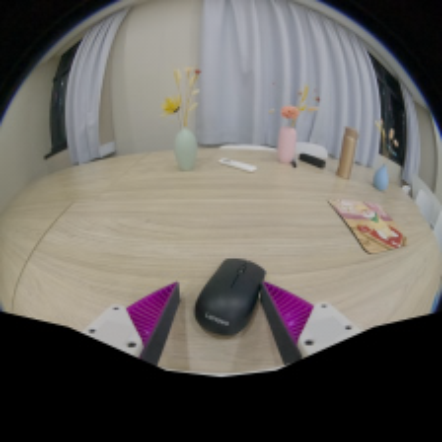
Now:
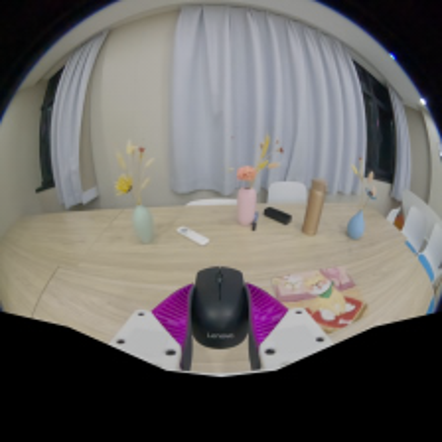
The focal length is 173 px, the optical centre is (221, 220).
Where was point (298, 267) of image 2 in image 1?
[345, 197]
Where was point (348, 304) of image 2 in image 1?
[393, 232]
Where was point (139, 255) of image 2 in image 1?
[180, 179]
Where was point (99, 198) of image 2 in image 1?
[116, 153]
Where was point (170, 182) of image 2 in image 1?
[195, 135]
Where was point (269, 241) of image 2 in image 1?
[312, 176]
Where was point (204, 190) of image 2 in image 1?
[229, 144]
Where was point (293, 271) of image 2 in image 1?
[342, 198]
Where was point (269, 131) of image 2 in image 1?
[294, 93]
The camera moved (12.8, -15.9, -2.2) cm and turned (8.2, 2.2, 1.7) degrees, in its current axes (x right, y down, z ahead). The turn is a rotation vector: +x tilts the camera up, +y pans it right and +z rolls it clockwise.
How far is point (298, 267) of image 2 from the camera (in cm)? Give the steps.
Same point in image 1: (345, 197)
Lens distortion: too large to triangulate
Estimated depth ≈ 46.1 cm
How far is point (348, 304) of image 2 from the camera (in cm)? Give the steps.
Same point in image 1: (393, 232)
Lens distortion: too large to triangulate
Estimated depth ≈ 30.6 cm
